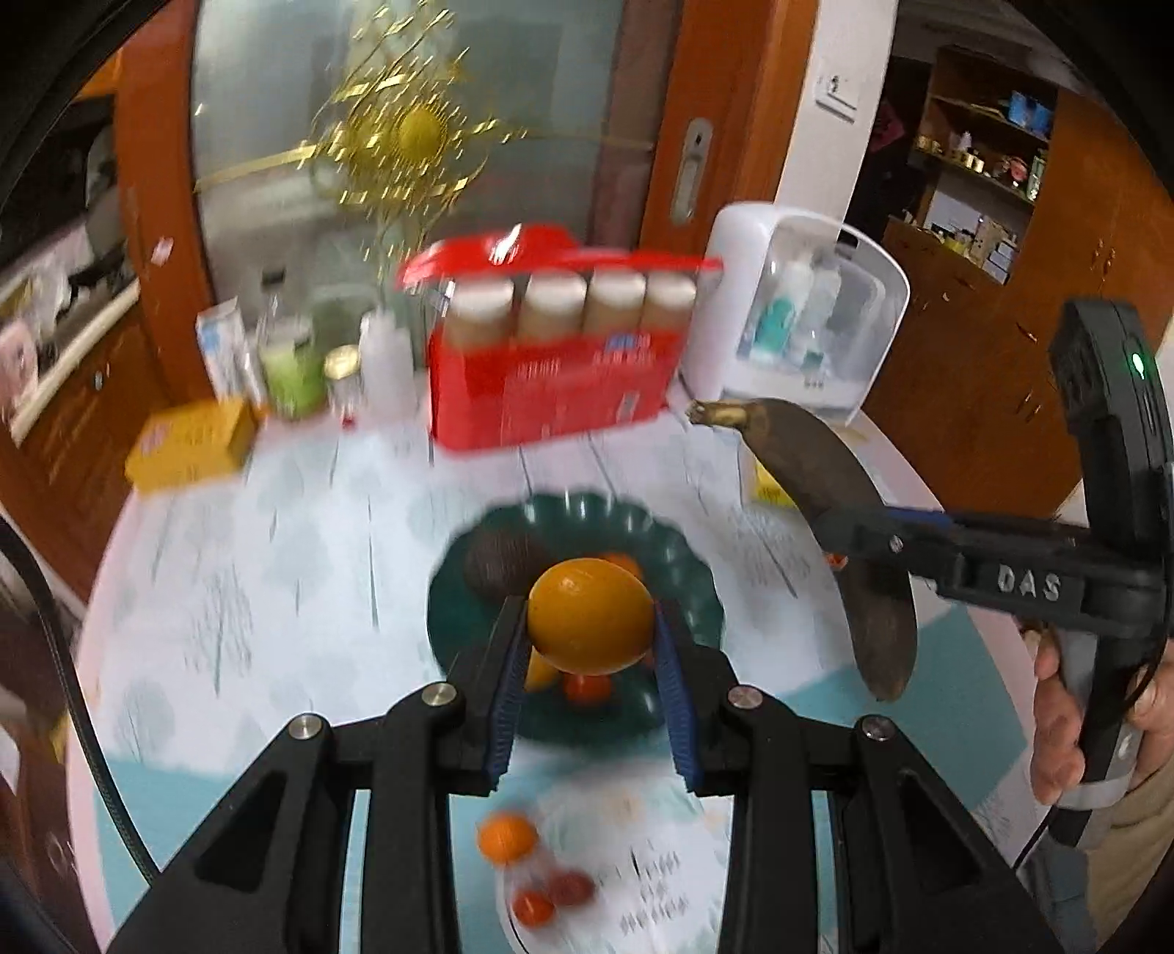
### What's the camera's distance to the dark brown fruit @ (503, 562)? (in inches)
It's roughly 12.9 in from the lens.

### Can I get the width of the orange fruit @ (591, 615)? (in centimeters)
The orange fruit @ (591, 615): about 3.2 cm.

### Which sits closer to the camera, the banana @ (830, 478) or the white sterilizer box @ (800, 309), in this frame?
The banana.

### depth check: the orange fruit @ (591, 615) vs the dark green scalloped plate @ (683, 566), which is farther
The dark green scalloped plate is farther.

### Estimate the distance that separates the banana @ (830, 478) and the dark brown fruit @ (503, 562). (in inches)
roughly 9.2 in

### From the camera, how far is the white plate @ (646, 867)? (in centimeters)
The depth is 23.4 cm.

